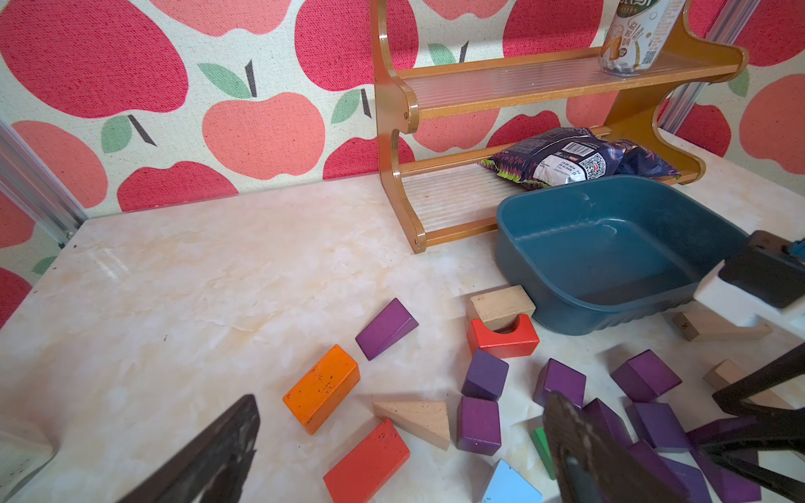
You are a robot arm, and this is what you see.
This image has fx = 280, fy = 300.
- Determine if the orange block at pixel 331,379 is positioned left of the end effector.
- yep
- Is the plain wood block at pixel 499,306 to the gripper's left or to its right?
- right
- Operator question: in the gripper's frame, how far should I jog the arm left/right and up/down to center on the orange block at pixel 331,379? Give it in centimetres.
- 5.6 centimeters to the left, then 11.4 centimeters down
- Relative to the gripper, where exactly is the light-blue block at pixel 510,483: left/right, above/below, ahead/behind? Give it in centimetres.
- 7.6 centimeters to the right, then 13.1 centimeters down, then 3.9 centimeters forward
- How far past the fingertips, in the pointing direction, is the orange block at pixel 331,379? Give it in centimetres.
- 10.2 centimeters
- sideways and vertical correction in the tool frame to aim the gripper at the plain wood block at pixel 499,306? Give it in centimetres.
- 10.3 centimeters to the right, then 9.3 centimeters down
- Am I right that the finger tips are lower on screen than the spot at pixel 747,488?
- nope
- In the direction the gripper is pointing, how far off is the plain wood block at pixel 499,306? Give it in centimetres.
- 16.6 centimeters
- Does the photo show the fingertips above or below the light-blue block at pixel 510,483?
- above
